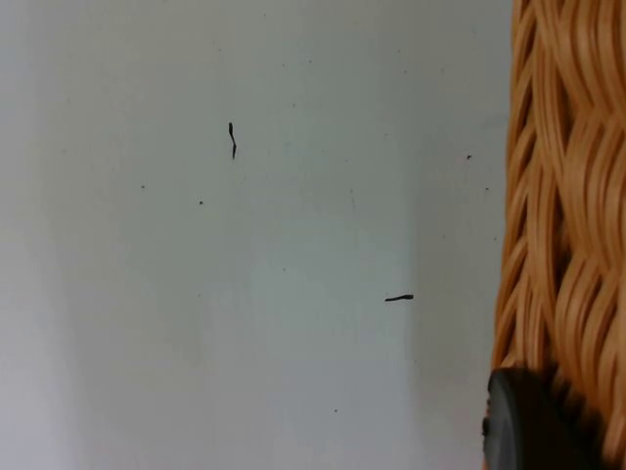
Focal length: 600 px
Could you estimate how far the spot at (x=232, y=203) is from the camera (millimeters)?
about 234 millimetres
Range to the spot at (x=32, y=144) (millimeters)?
about 210 millimetres
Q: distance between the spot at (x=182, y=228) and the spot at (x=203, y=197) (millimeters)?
about 14 millimetres
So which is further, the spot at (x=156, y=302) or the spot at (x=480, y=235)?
the spot at (x=480, y=235)
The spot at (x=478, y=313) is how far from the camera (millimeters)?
about 282 millimetres
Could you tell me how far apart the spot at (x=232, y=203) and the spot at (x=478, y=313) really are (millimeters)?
about 129 millimetres
